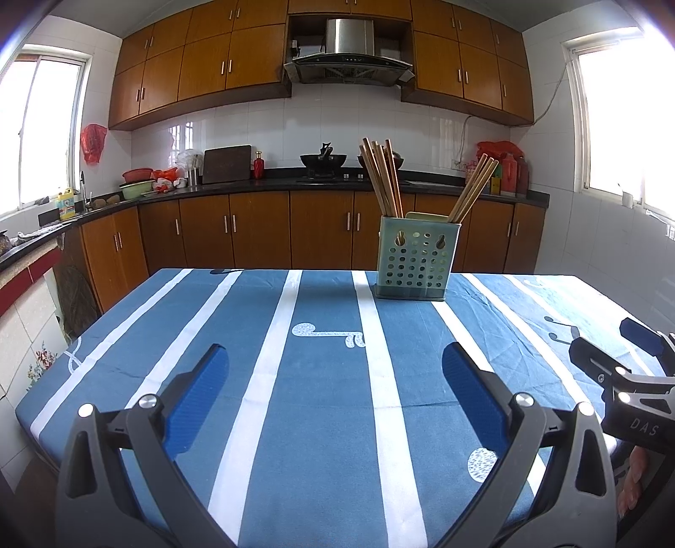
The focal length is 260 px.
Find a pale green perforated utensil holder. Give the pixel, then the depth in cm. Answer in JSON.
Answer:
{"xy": [416, 258], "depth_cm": 40.5}

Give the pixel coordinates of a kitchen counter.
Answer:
(274, 175)

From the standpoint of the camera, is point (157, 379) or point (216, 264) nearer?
point (157, 379)

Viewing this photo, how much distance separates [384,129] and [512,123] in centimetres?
119.4

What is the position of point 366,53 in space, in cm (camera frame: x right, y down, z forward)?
(20.1, -151.3, 127.6)

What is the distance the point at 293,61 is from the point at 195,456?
1816mm

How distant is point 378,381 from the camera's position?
0.850 ft

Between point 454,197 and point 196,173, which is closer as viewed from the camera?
point 454,197

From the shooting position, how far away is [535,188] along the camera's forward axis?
61.13 inches

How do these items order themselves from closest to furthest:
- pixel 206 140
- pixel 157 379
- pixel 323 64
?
1. pixel 157 379
2. pixel 323 64
3. pixel 206 140

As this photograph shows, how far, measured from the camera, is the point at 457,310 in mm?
401

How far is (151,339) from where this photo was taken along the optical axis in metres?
0.29

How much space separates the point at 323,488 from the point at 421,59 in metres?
2.07

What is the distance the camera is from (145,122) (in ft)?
4.87

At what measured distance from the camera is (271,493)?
5.42 inches

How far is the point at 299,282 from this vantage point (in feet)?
1.60

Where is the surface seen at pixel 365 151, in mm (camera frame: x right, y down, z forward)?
(38, -163, 314)

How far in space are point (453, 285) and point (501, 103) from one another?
187.6cm

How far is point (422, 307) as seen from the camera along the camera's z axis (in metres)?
0.41
